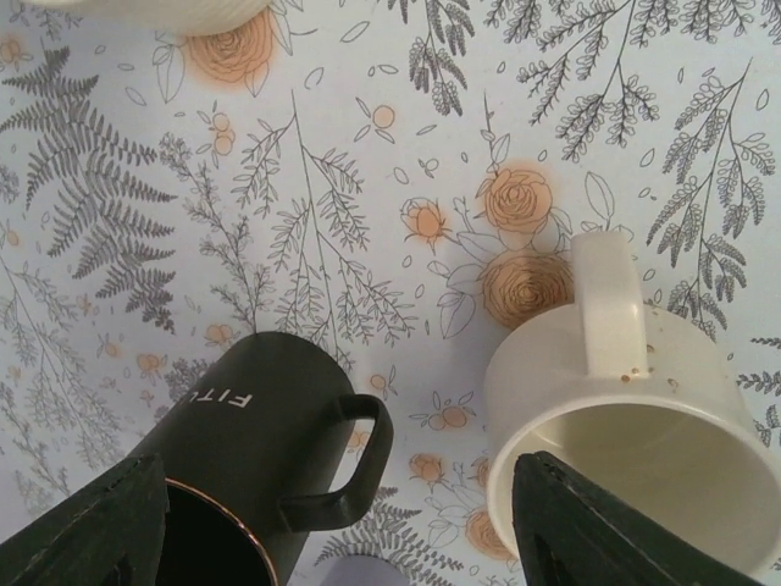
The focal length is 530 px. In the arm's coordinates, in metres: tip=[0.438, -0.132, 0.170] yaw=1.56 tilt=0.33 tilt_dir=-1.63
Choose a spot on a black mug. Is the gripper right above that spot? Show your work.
Black mug: at (250, 438)
Going straight down, the gripper lands at: (454, 229)
Offset right in the picture ≈ -0.063 m
Offset up in the picture ≈ -0.068 m
Picture right, in the arm's axes = (cos(yaw), sin(yaw)) = (cos(1.56), sin(1.56)) = (0.011, 1.000)
Picture up, in the arm's axes = (-sin(yaw), cos(yaw)) = (-1.000, 0.011)
Move = offset right * picture right + offset up * picture up = -0.063 * (0.011, 1.000) + (-0.068) * (-1.000, 0.011) = (0.067, -0.064) m
New position = tip + move = (0.438, -0.132) + (0.067, -0.064) = (0.505, -0.196) m
Distance to move = sqrt(0.067^2 + (-0.064)^2) = 0.093 m
Lined up (within 0.02 m)? 0.093 >= 0.02, so no
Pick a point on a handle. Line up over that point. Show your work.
Handle: at (610, 304)
Going straight down, the gripper lands at: (454, 229)
Offset right in the picture ≈ 0.056 m
Offset up in the picture ≈ 0.001 m
Picture right, in the arm's axes = (cos(yaw), sin(yaw)) = (cos(1.56), sin(1.56)) = (0.011, 1.000)
Picture up, in the arm's axes = (-sin(yaw), cos(yaw)) = (-1.000, 0.011)
Move = offset right * picture right + offset up * picture up = 0.056 * (0.011, 1.000) + 0.001 * (-1.000, 0.011) = (0.000, 0.056) m
New position = tip + move = (0.438, -0.132) + (0.000, 0.056) = (0.438, -0.076) m
Distance to move = sqrt(0.000^2 + 0.056^2) = 0.056 m
Lined up to begin with (within 0.02 m)? 0.056 >= 0.02, so no
